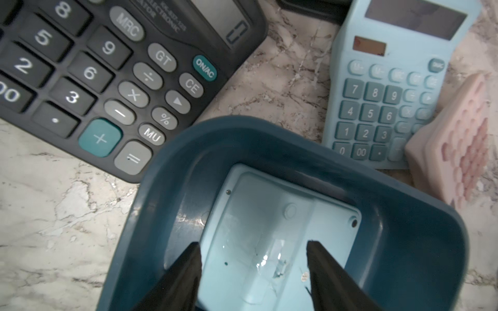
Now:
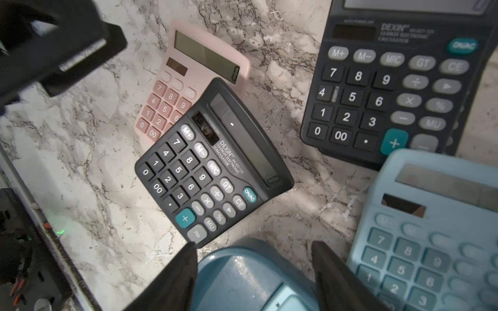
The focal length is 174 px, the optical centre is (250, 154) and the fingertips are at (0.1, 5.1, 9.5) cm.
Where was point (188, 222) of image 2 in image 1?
[109, 144]
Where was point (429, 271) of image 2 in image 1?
[388, 107]
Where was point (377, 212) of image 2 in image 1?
[350, 60]
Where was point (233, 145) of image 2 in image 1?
out of view
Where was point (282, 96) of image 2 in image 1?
out of view
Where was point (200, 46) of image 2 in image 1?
out of view
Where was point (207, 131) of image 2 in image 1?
out of view
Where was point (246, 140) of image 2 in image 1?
out of view
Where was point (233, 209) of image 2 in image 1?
[184, 98]
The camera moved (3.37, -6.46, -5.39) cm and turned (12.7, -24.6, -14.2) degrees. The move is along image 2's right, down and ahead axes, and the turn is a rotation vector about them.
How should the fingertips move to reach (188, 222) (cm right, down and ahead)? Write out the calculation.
Match in image 1: (109, 144)
Lens distortion: small, but non-square pixels can throw off triangulation
Depth by eye ≈ 19.4 cm
Right of the camera ≈ -6.9 cm
Down from the camera ≈ 7.1 cm
From the fingertips = (right, down, depth) − fingertips = (-6.9, 7.1, 19.4) − (0.1, 5.1, 9.5) = (-7.0, 2.0, 9.9) cm
Would the fingertips close on that exact spot? no
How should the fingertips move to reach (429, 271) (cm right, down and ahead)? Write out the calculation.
Match in image 1: (388, 107)
Lens distortion: small
With the camera's turn undone = (388, 107) rotated by (-12.7, 24.6, 14.2) degrees = (595, 201)
Shift in x = 595 − 429 = 166 px
Pixels from centre = 595 − 250 = 345 px
Depth = (focal length × move right − pixels from centre × move ahead) ÷ shift = (174 × 3.37 − 345 × (-5.39)) ÷ 166 = (586.38 − (-1859.55)) ÷ 166 = 2445.93 ÷ 166 = 14.7 cm
Right of the camera ≈ 15.1 cm
Down from the camera ≈ 9.2 cm
From the fingertips = (right, down, depth) − fingertips = (15.1, 9.2, 14.7) − (0.1, 5.1, 9.5) = (15.0, 4.1, 5.2) cm
Would the fingertips close on that exact spot? no
